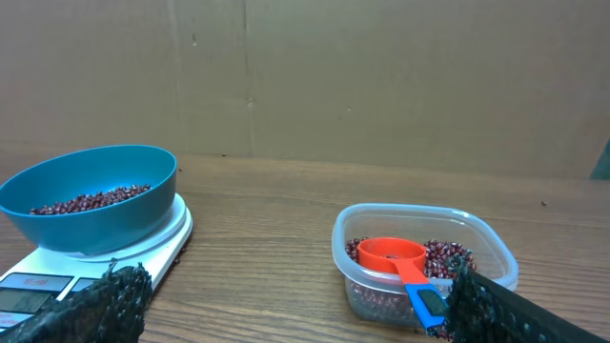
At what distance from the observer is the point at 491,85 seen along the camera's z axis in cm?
53.8

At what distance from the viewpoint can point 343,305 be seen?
31.2cm

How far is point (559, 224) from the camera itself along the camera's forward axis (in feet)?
1.46

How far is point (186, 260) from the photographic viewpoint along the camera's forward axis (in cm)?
36.6

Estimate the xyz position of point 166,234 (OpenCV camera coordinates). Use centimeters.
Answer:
(-15.6, 7.5, 35.4)

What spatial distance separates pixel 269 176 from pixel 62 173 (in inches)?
11.91

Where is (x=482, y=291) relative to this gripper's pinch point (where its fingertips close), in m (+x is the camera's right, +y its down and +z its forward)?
(0.046, -0.004, -0.016)

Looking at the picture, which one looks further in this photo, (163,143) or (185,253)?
(163,143)

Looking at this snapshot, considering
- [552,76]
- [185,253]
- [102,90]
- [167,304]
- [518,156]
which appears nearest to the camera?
[167,304]

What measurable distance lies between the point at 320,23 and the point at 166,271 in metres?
0.45

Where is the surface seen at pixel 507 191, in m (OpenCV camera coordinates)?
(0.354, 0.038, 0.530)

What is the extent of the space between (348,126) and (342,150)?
0.165ft

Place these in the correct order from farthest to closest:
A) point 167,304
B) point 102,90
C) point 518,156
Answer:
1. point 102,90
2. point 518,156
3. point 167,304

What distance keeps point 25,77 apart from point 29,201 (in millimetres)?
464

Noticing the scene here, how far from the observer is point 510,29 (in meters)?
0.50

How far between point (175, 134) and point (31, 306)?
0.42 m

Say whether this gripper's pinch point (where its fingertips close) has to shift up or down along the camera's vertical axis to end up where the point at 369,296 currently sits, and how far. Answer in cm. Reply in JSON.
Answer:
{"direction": "down", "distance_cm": 8.0}

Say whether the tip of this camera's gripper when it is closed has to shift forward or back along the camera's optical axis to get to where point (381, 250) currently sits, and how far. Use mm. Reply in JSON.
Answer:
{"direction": "forward", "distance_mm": 238}

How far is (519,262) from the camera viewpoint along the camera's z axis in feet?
1.22

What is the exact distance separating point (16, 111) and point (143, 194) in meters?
0.61

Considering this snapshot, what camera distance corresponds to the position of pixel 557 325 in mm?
61

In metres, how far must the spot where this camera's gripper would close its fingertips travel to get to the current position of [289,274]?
0.27

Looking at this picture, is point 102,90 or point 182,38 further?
point 102,90

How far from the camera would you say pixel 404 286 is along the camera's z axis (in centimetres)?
23.1

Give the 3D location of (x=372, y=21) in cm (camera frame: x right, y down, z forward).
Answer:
(11.8, -25.0, 52.0)

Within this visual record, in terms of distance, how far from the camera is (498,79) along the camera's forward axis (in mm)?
533

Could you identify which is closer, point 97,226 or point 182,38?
point 97,226
